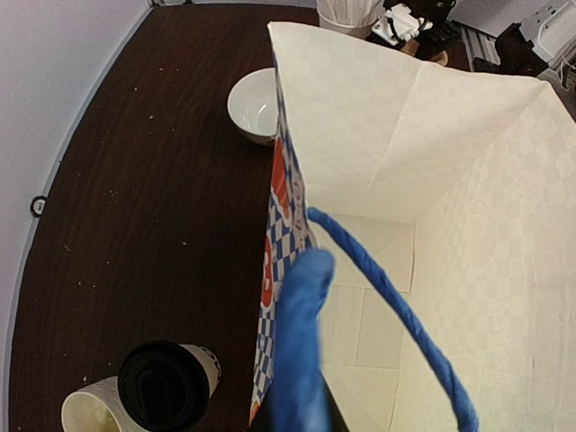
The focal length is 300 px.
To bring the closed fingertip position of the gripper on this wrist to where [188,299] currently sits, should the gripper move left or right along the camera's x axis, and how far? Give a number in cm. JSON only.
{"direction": "left", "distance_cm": 13.5}

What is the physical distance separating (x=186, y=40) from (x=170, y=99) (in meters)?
0.156

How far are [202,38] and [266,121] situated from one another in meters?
0.268

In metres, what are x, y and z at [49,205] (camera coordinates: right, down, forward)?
(-0.411, -0.032, 0.391)

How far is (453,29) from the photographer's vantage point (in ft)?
1.038

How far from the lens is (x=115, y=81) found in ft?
1.518

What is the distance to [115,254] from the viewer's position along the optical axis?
368mm

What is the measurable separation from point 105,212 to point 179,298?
0.176 metres

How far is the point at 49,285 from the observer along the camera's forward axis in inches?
13.89

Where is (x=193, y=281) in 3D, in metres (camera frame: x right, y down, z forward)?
(-0.129, 0.071, 0.360)

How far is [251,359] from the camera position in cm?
33.4

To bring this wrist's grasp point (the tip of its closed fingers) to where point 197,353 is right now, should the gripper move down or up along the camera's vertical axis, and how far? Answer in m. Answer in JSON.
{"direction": "down", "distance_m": 0.072}

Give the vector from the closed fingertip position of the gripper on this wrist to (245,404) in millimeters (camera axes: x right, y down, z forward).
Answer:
(-62, 163, 224)

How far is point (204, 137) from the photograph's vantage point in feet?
1.376

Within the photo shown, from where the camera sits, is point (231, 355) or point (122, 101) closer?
point (231, 355)

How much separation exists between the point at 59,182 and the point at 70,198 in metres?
0.049

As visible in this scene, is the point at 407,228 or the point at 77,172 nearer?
the point at 407,228

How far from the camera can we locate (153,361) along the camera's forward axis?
21.9cm

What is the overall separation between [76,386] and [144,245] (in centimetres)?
23.9

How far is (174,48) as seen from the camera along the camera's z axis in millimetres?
483

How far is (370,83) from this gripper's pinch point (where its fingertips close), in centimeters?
14.2

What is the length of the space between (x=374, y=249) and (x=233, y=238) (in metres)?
0.177

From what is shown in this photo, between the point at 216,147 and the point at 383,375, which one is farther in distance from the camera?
the point at 216,147

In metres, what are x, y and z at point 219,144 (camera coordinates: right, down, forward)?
(-0.110, -0.115, 0.415)

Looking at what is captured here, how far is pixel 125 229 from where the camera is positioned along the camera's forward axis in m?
0.379
